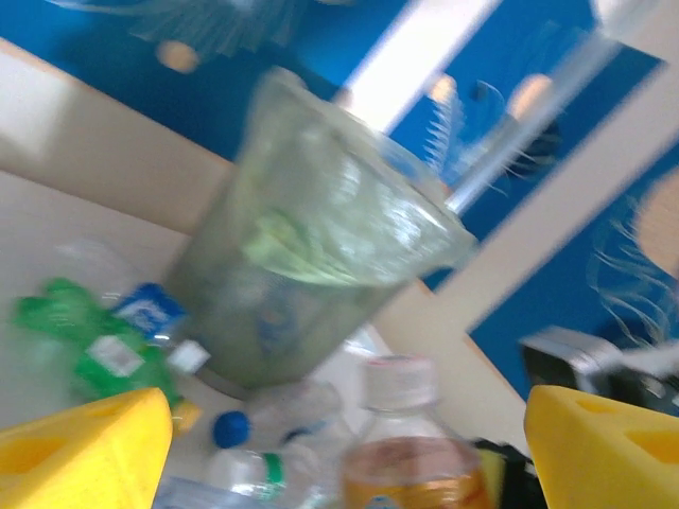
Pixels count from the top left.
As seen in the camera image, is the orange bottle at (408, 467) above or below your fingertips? The orange bottle at (408, 467) appears below the fingertips in the camera image.
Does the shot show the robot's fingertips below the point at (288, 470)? No.
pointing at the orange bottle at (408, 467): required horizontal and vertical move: Just 24 mm to the right and 66 mm down.
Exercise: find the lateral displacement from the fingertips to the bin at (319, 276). That's 21 mm to the left.
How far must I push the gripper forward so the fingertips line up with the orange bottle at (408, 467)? 36 mm in the pointing direction.
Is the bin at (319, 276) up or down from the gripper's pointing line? In the end effector's frame, the vertical direction toward the bin at (319, 276) is down.
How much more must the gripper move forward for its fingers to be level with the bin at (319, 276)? Around 256 mm to go.
